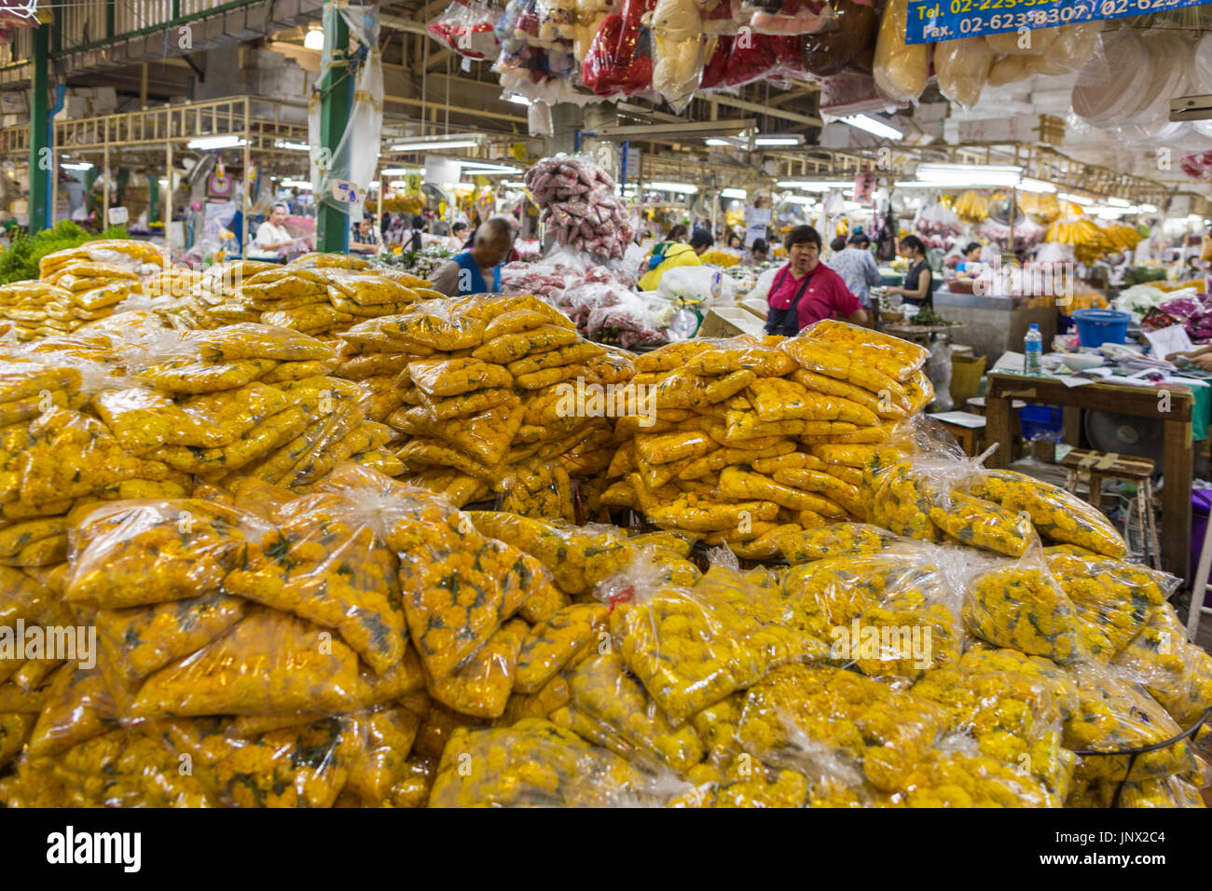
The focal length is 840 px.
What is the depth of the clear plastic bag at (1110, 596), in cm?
173.4
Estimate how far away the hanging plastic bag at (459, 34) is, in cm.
435.5
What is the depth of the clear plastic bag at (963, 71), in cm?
306.1
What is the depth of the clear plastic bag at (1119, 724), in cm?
148.9
